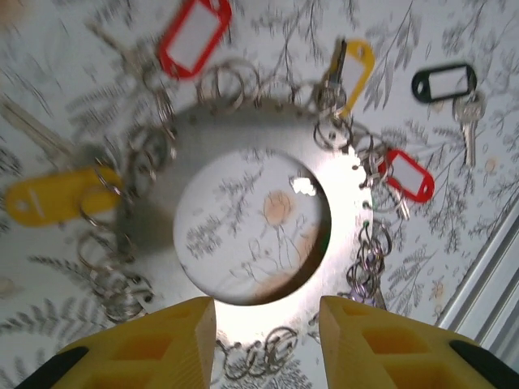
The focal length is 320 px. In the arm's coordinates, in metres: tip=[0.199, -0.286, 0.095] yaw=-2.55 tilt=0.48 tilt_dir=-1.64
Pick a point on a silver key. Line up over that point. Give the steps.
Silver key: at (467, 111)
Going straight down, the gripper lands at: (221, 247)
Offset right in the image ~ 0.169 m
Offset up in the image ~ 0.077 m
Image right, in the arm's axes = (cos(yaw), sin(yaw)) = (cos(-2.55), sin(-2.55)) = (-0.830, -0.558)
Image up, in the arm's axes = (-sin(yaw), cos(yaw)) = (0.558, -0.830)
Move = offset right * image right + offset up * image up = 0.169 * (-0.830, -0.558) + 0.077 * (0.558, -0.830) = (-0.097, -0.158) m
New position = tip + move = (0.199, -0.286) + (-0.097, -0.158) = (0.102, -0.444) m
Length of the move = sqrt((-0.097)**2 + (-0.158)**2) = 0.185 m
Lined up before moving (within 0.02 m)? 0.185 >= 0.02, so no
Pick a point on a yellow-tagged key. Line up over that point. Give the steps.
Yellow-tagged key: at (40, 202)
Going straight down, the gripper lands at: (221, 247)
Offset right in the image ~ -0.083 m
Offset up in the image ~ 0.029 m
Image right, in the arm's axes = (cos(yaw), sin(yaw)) = (cos(-2.55), sin(-2.55)) = (-0.830, -0.558)
Image up, in the arm's axes = (-sin(yaw), cos(yaw)) = (0.558, -0.830)
Move = offset right * image right + offset up * image up = -0.083 * (-0.830, -0.558) + 0.029 * (0.558, -0.830) = (0.085, 0.022) m
New position = tip + move = (0.199, -0.286) + (0.085, 0.022) = (0.284, -0.264) m
Length of the move = sqrt(0.085**2 + 0.022**2) = 0.088 m
Lined up before moving (within 0.02 m)? 0.088 >= 0.02, so no
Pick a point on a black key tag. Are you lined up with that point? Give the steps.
Black key tag: at (443, 83)
Going straight down, the gripper lands at: (221, 247)
Offset right in the image ~ 0.147 m
Offset up in the image ~ 0.094 m
Image right, in the arm's axes = (cos(yaw), sin(yaw)) = (cos(-2.55), sin(-2.55)) = (-0.830, -0.558)
Image up, in the arm's axes = (-sin(yaw), cos(yaw)) = (0.558, -0.830)
Move = offset right * image right + offset up * image up = 0.147 * (-0.830, -0.558) + 0.094 * (0.558, -0.830) = (-0.070, -0.160) m
New position = tip + move = (0.199, -0.286) + (-0.070, -0.160) = (0.129, -0.446) m
Length of the move = sqrt((-0.070)**2 + (-0.160)**2) = 0.175 m
Lined up (within 0.02 m)? 0.175 >= 0.02, so no
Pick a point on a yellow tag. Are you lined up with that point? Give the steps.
Yellow tag: at (359, 61)
Going straight down, the gripper lands at: (221, 247)
Offset right in the image ~ 0.084 m
Offset up in the image ~ 0.104 m
Image right, in the arm's axes = (cos(yaw), sin(yaw)) = (cos(-2.55), sin(-2.55)) = (-0.830, -0.558)
Image up, in the arm's axes = (-sin(yaw), cos(yaw)) = (0.558, -0.830)
Move = offset right * image right + offset up * image up = 0.084 * (-0.830, -0.558) + 0.104 * (0.558, -0.830) = (-0.012, -0.133) m
New position = tip + move = (0.199, -0.286) + (-0.012, -0.133) = (0.187, -0.419) m
Length of the move = sqrt((-0.012)**2 + (-0.133)**2) = 0.134 m
Lined up (within 0.02 m)? 0.134 >= 0.02, so no
